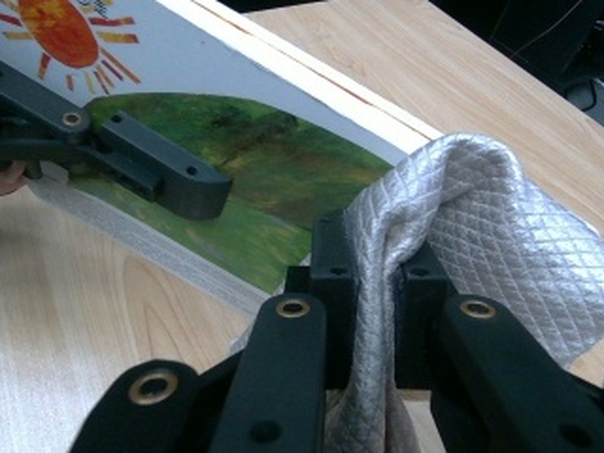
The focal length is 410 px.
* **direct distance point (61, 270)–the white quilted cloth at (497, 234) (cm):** 26.3
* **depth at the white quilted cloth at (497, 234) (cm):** 8.9
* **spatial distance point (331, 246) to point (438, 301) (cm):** 2.5
